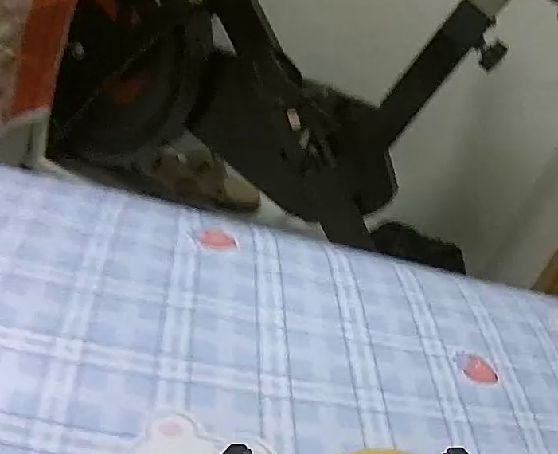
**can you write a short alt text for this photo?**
a blue and white checked cloth with small red prints in front of a dark machine by a pale wall.

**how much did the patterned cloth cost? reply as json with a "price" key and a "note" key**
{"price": null, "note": "can't tell the price from a photo"}

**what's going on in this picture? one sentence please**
a tilted, slightly blurry view looks across a light blue plaid cloth towards a black piece of equipment standing near a pale wall.

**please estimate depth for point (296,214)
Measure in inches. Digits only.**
43.0

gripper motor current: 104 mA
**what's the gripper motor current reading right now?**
the gripper motor current is 104 mA.

